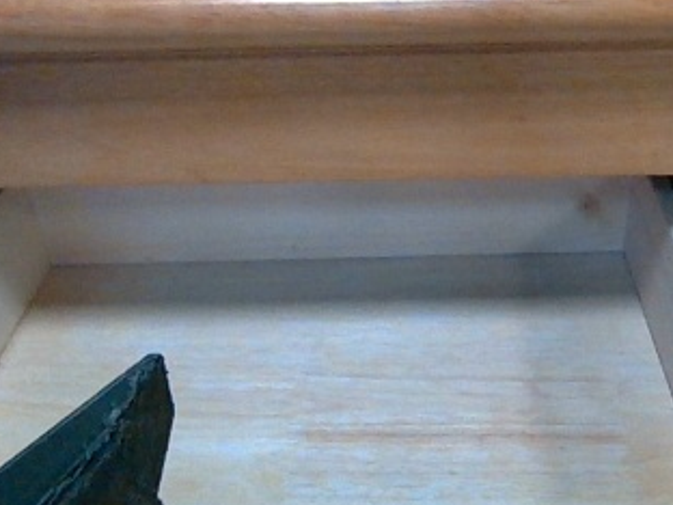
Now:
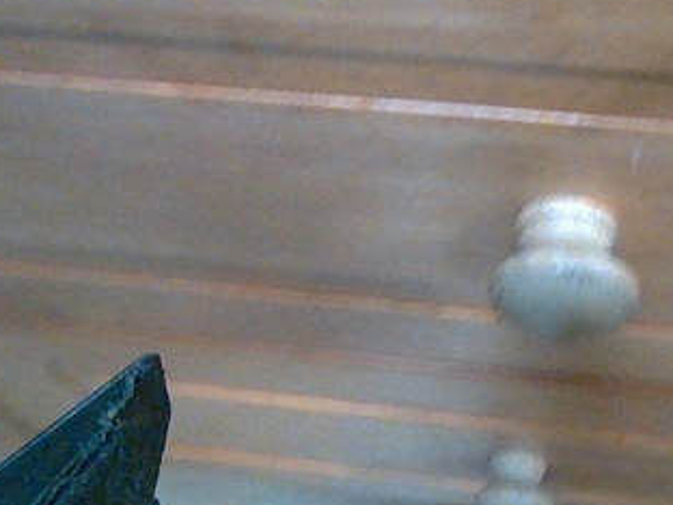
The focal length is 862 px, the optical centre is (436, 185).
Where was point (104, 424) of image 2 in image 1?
on the gripper
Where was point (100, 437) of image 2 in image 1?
on the gripper
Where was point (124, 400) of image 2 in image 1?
on the gripper
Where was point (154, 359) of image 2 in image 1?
on the gripper
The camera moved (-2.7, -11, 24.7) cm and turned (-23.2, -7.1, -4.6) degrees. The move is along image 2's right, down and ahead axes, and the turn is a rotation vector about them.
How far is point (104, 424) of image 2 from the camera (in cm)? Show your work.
Match in image 1: it moves with the camera, so can't triangulate
Estimated depth ~ 8.4 cm
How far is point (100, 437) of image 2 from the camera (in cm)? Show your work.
Match in image 1: it moves with the camera, so can't triangulate
Estimated depth ~ 8.2 cm
